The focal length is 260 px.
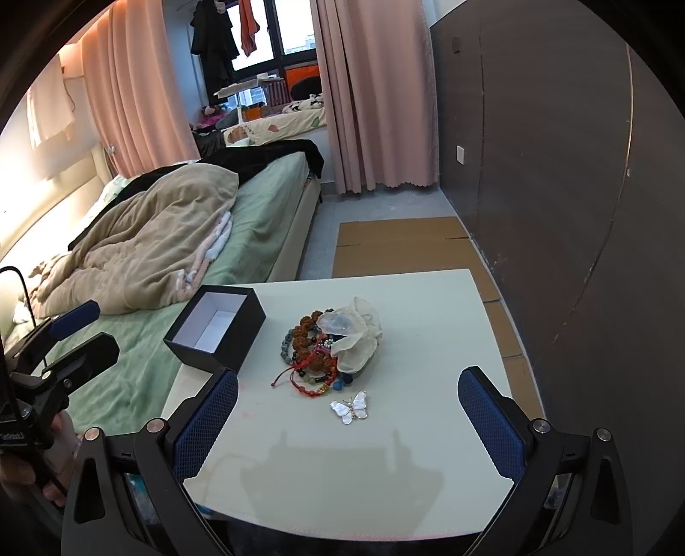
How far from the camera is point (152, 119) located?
1.218 meters

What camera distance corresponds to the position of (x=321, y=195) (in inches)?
68.26

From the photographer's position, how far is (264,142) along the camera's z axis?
4.882ft

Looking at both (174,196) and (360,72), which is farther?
(360,72)

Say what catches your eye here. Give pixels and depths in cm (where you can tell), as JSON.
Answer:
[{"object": "box", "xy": [216, 327], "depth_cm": 37.3}, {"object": "butterfly brooch", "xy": [352, 407], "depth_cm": 26.2}, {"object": "bracelets", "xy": [311, 355]}]

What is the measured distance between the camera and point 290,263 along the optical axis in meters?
0.930

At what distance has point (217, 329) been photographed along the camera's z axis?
14.63 inches

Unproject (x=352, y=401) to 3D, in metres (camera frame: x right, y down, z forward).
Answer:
(0.006, 0.115, 0.268)

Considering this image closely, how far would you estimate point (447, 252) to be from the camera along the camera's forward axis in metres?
1.129

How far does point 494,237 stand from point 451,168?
0.652 meters

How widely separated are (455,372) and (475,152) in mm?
1087

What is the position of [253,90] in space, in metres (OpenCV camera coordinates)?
(-0.851, -1.874, 1.771)

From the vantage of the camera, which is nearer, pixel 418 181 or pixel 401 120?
pixel 401 120

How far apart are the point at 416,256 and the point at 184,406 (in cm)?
114.5

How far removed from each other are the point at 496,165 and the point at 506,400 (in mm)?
1023

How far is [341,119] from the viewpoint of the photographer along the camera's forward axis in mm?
1302

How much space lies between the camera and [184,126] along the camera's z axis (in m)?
1.330

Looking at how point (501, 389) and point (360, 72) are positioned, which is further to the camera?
point (360, 72)
